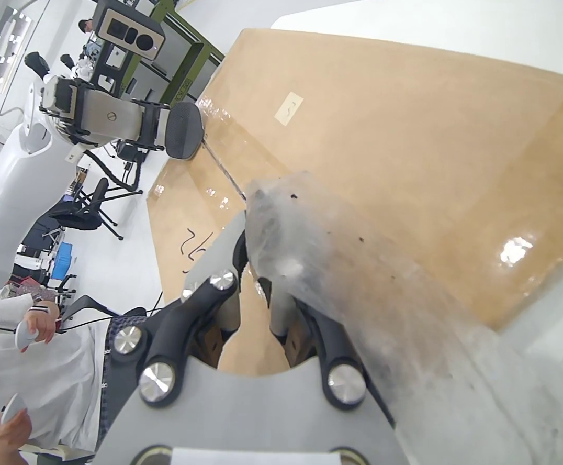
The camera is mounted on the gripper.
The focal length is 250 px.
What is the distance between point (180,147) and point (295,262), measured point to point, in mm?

about 224 mm

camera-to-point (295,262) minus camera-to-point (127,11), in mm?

about -119 mm

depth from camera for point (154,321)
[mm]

about 77 mm

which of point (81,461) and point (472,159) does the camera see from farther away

point (81,461)

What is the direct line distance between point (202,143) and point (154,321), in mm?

about 210 mm

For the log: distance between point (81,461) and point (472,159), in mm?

about 1163 mm

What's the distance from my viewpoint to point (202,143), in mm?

about 244 mm

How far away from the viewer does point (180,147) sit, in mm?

about 253 mm

